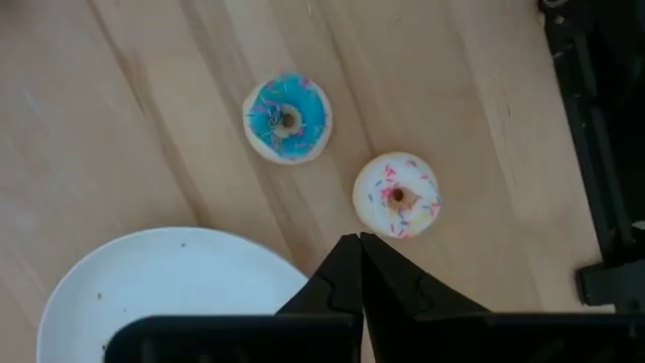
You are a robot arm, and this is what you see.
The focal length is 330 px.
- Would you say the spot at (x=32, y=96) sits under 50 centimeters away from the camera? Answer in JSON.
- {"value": true}
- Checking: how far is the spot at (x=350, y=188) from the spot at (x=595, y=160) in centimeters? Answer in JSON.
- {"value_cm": 15.1}
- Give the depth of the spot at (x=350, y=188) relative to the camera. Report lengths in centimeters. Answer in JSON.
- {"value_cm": 20.1}
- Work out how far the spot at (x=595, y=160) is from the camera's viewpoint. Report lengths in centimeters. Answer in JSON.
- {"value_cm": 19.8}
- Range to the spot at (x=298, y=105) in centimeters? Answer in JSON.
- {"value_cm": 17.3}
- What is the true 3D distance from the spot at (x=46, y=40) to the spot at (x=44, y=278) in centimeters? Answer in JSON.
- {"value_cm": 15.0}
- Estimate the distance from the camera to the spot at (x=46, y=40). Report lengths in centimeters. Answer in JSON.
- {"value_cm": 18.4}
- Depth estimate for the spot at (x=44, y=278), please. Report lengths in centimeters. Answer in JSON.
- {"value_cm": 21.4}
